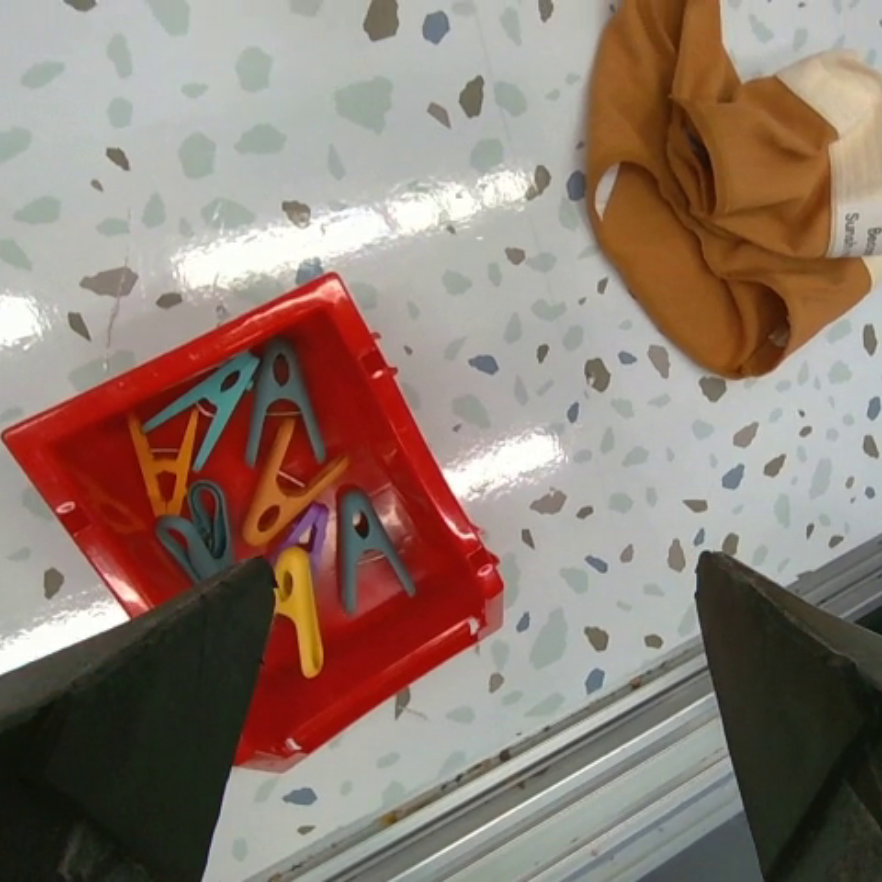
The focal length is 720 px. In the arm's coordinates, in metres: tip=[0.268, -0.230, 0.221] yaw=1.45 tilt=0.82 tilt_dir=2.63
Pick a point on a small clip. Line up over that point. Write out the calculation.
Small clip: pixel (226, 384)
Going straight down, the gripper lands at: (344, 462)
Offset right in the picture ≈ -0.049 m
Offset up in the picture ≈ 0.035 m
Picture right, in the arm's axes = (cos(yaw), sin(yaw)) = (cos(1.45), sin(1.45)) = (0.121, 0.993)
Picture up, in the arm's axes = (-sin(yaw), cos(yaw)) = (-0.993, 0.121)
Move = offset right * picture right + offset up * picture up = -0.049 * (0.121, 0.993) + 0.035 * (-0.993, 0.121) = (-0.041, -0.044) m
Target = tip + move = (0.268, -0.230) + (-0.041, -0.044) = (0.227, -0.274) m
Length of the move = sqrt((-0.041)^2 + (-0.044)^2) = 0.060 m
Lined up already (within 0.02 m)? 0.060 >= 0.02, so no
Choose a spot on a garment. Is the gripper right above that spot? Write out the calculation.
Garment: pixel (748, 201)
Going straight down, the gripper lands at: (344, 462)
Offset right in the picture ≈ 0.197 m
Offset up in the picture ≈ 0.128 m
Picture right, in the arm's axes = (cos(yaw), sin(yaw)) = (cos(1.45), sin(1.45)) = (0.121, 0.993)
Picture up, in the arm's axes = (-sin(yaw), cos(yaw)) = (-0.993, 0.121)
Move = offset right * picture right + offset up * picture up = 0.197 * (0.121, 0.993) + 0.128 * (-0.993, 0.121) = (-0.103, 0.211) m
Target = tip + move = (0.268, -0.230) + (-0.103, 0.211) = (0.165, -0.019) m
Length of the move = sqrt((-0.103)^2 + 0.211^2) = 0.235 m
Lined up (within 0.02 m)? 0.235 >= 0.02, so no
